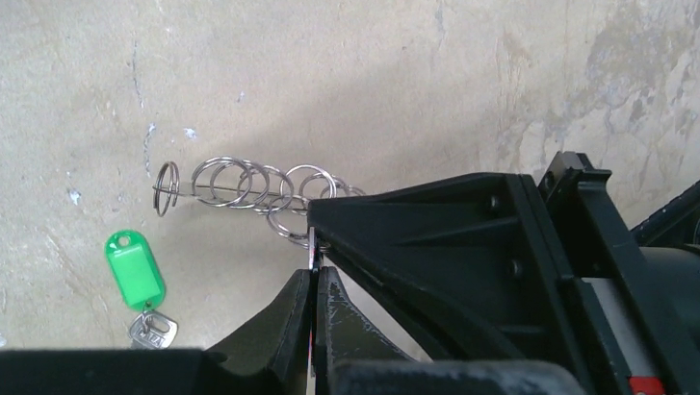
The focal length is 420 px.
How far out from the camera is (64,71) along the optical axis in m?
0.216

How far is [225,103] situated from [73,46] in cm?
8.3

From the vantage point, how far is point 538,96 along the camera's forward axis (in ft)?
1.082

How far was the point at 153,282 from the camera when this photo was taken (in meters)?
0.234

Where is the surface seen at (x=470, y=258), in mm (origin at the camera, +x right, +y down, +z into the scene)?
(43, 22, 150)

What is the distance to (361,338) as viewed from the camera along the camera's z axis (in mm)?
84

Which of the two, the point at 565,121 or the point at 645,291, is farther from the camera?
the point at 565,121

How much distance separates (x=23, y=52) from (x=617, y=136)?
0.431 meters

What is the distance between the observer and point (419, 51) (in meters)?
0.290

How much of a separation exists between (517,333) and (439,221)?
0.051 meters

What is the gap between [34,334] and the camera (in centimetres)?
21.7

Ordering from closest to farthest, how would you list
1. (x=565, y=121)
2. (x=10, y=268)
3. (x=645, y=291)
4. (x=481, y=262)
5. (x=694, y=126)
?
(x=645, y=291), (x=481, y=262), (x=10, y=268), (x=565, y=121), (x=694, y=126)

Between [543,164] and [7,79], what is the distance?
35.7 centimetres

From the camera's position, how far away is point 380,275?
0.486ft

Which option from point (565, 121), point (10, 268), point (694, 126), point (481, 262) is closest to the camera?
point (481, 262)

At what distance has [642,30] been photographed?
0.366m

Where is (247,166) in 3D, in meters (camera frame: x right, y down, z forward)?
(-0.063, -0.019, 0.253)

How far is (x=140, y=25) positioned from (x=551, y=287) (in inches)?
9.43

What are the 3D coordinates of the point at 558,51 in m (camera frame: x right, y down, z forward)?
(0.166, -0.117, 0.334)

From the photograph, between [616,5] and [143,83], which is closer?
[143,83]

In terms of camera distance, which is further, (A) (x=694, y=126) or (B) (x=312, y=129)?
(A) (x=694, y=126)

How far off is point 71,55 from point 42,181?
0.069 metres

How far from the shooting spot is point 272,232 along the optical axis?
10.26 inches
